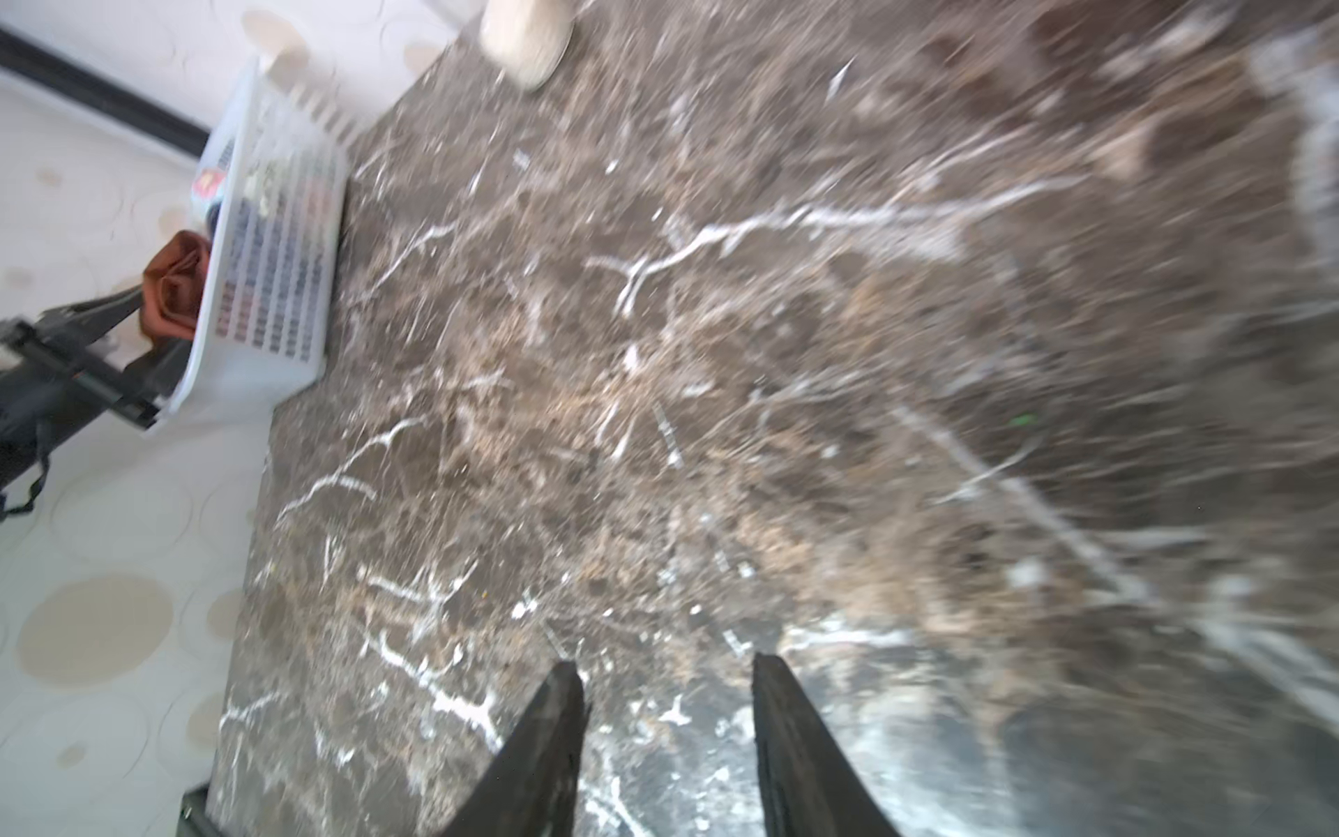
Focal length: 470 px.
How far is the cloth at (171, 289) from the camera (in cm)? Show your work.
Actual size ≈ 10.2 cm
Opposite edges: (163, 338), (182, 231)
Size in pixels = sqrt((182 - 163)^2 + (338 - 231)^2) = 109 px
Distance from the camera = focal length * actual size / size in pixels = 470 * 10.2 / 109 = 44.0 cm
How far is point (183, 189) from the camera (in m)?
0.61
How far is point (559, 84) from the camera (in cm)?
34.0
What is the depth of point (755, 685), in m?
0.09
